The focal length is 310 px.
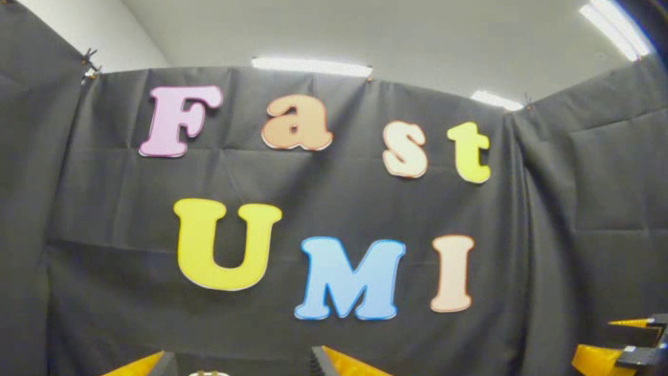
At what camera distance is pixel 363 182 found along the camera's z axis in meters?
1.094

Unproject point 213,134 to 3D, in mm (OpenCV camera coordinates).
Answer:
(-443, -241, 1084)

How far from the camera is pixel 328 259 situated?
0.995 m

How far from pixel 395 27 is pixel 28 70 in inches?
112.79

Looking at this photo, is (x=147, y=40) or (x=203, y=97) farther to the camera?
(x=147, y=40)

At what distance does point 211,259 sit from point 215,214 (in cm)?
17.3

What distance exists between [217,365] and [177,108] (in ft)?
3.755

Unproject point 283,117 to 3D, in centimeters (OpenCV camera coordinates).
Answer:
(-18.1, -31.1, 114.4)

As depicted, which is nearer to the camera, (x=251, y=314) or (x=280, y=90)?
(x=251, y=314)

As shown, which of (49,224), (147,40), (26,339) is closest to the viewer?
(26,339)

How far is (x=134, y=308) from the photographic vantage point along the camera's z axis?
802mm

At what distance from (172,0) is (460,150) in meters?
3.161

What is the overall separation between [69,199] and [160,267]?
52.6 centimetres

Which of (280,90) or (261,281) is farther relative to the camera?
(280,90)

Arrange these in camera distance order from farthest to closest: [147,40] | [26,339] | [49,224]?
[147,40] > [49,224] > [26,339]

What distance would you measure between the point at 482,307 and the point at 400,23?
2678mm

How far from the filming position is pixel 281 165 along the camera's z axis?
1072mm

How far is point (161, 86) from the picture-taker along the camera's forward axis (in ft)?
3.764

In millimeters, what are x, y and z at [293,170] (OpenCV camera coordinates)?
(-141, -69, 1072)

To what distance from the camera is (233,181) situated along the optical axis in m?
1.025

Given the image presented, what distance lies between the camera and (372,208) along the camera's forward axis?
1.069 metres

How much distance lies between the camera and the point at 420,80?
327.0 cm

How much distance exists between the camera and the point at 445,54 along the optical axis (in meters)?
2.742
